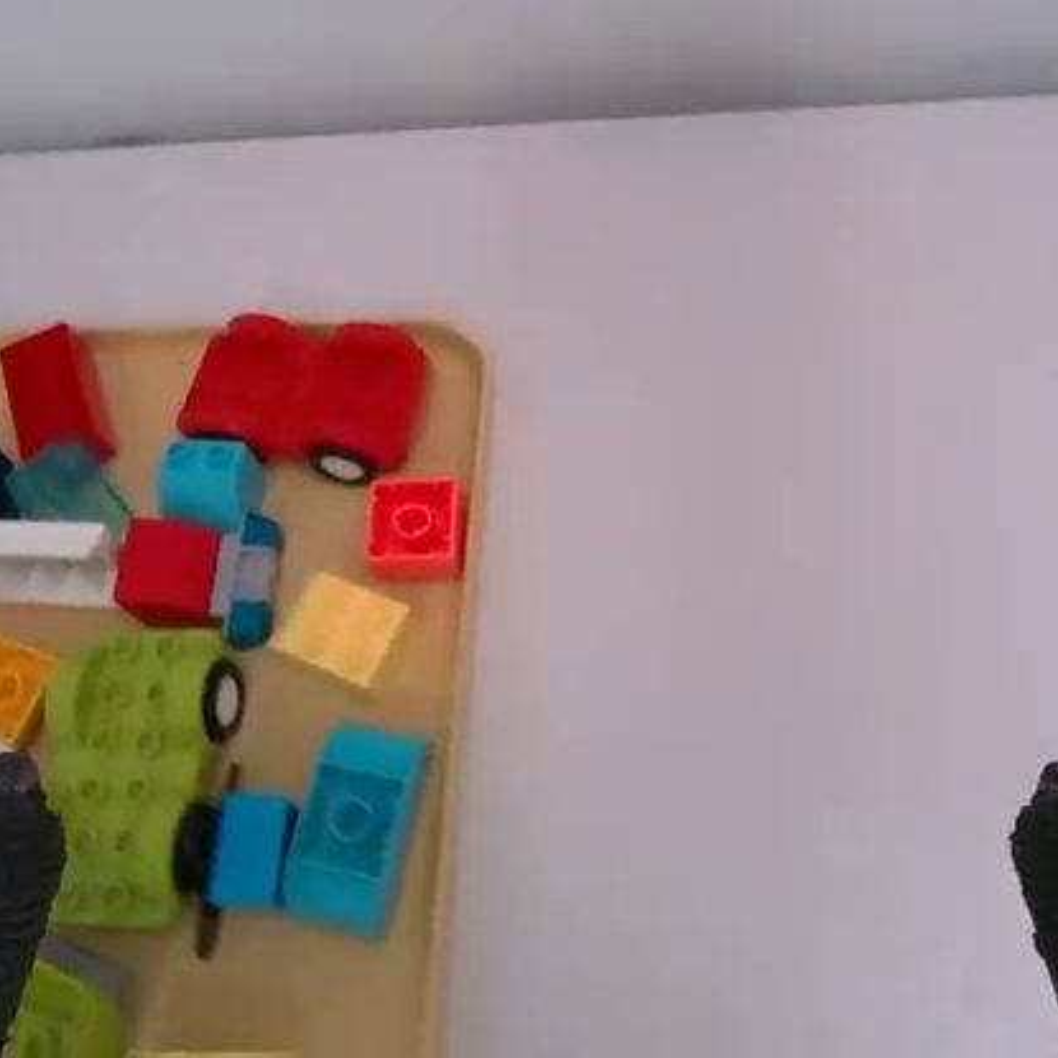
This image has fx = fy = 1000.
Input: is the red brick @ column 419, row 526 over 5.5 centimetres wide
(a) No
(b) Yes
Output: a
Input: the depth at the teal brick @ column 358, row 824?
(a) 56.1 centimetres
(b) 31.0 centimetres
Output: b
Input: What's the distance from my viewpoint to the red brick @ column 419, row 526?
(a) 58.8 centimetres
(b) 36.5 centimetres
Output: b
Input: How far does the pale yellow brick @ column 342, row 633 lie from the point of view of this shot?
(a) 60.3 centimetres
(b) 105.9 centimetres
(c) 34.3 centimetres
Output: c
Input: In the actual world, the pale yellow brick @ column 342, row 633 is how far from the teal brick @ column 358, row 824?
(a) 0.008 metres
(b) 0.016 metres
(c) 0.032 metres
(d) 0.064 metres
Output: d
